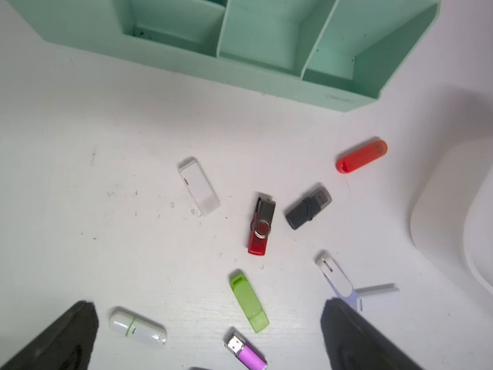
How far is the purple drive at (235, 342) from me, looking through this camera? Round it. Tell me briefly.
=> The purple drive at (235, 342) sits about 24 cm away.
Gripper-to-purple drive at (235, 342) alignment offset, please. Round it. Tell me briefly.
=> 2 cm right and 16 cm down, roughly.
sideways move needed to align with the white flash drive at (126, 324)? Round it. Tell me briefly.
=> It comes to 8 cm left.
